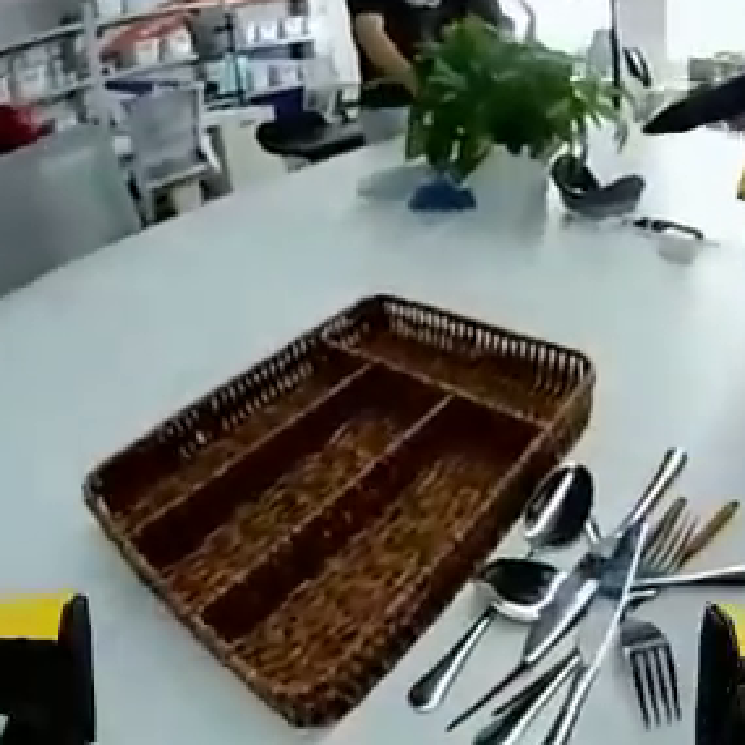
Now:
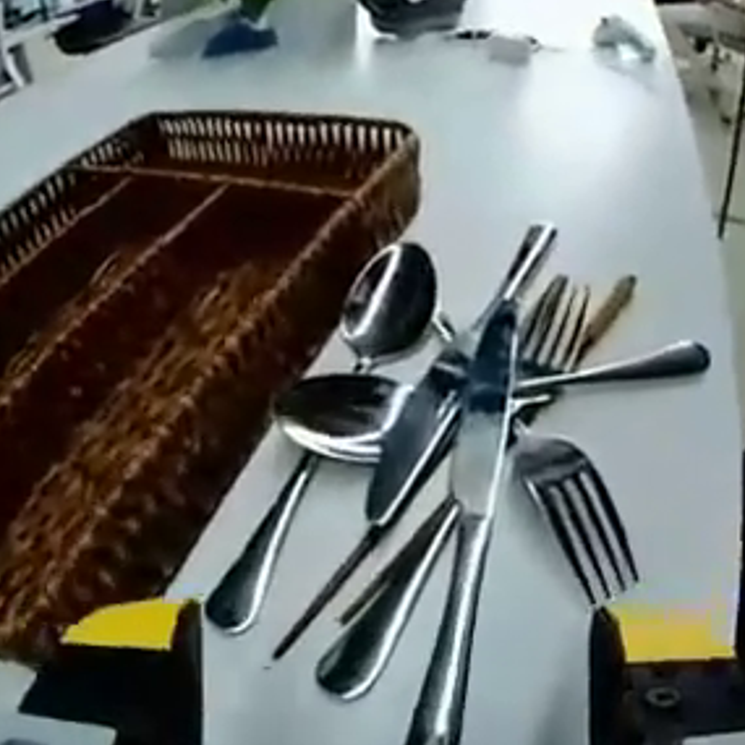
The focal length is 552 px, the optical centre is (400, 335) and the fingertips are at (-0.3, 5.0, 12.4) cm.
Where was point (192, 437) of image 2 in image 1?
[424, 591]
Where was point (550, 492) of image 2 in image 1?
[637, 657]
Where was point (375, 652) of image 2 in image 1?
[509, 735]
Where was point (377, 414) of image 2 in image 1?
[541, 590]
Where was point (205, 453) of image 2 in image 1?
[427, 600]
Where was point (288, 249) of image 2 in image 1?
[491, 455]
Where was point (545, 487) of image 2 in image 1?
[635, 653]
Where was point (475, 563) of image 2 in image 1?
[581, 693]
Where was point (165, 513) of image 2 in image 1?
[397, 634]
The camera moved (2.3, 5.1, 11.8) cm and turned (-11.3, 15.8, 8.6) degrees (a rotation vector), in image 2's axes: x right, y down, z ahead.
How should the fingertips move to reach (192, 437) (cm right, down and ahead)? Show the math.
Match in image 1: (424, 591)
Lens distortion: too large to triangulate
Estimated depth ~ 18.1 cm
Right of the camera ~ -7.3 cm
Down from the camera ~ 3.6 cm
Offset = (right, down, depth) - fingertips = (-7.3, 3.6, 18.1) - (-0.3, 5.0, 12.4) = (-7.0, -1.4, 5.7) cm
If I closed now, would that point be between the fingertips? no
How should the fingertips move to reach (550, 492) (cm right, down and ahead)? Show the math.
Match in image 1: (637, 657)
Lens distortion: too large to triangulate
Estimated depth ~ 18.4 cm
Right of the camera ~ 5.3 cm
Down from the camera ~ 5.5 cm
Offset = (right, down, depth) - fingertips = (5.3, 5.5, 18.4) - (-0.3, 5.0, 12.4) = (5.6, 0.5, 6.0) cm
If I closed now, would that point be between the fingertips? no
